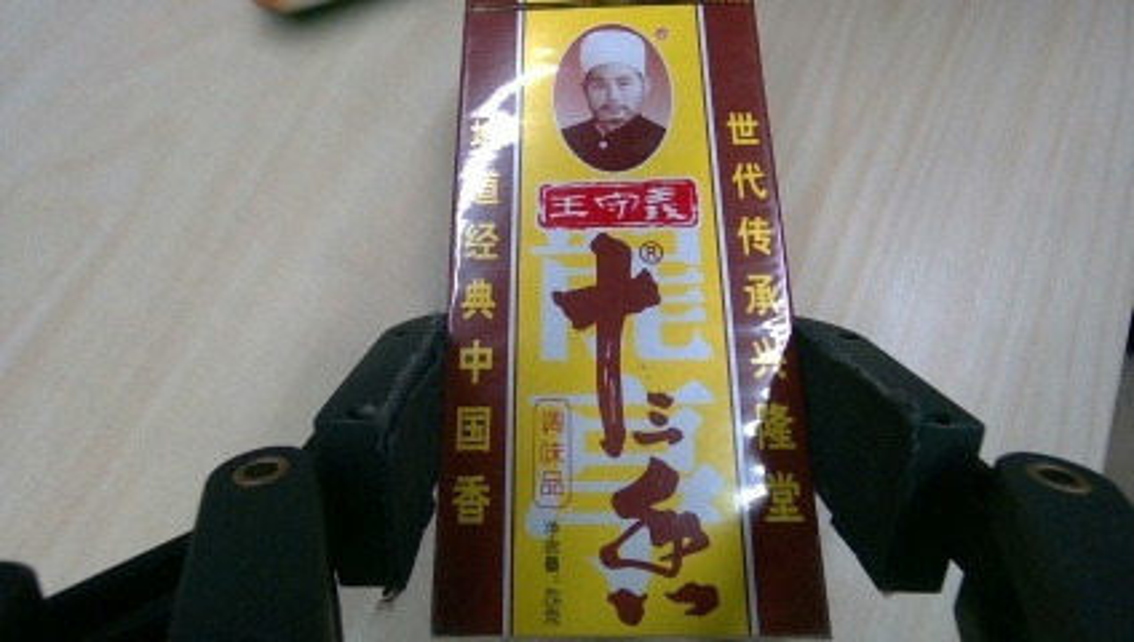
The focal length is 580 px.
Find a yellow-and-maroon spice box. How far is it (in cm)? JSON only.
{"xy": [627, 528], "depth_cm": 7.6}
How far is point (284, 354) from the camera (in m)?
0.13
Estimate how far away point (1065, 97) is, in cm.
13.2
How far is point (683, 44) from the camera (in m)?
0.10
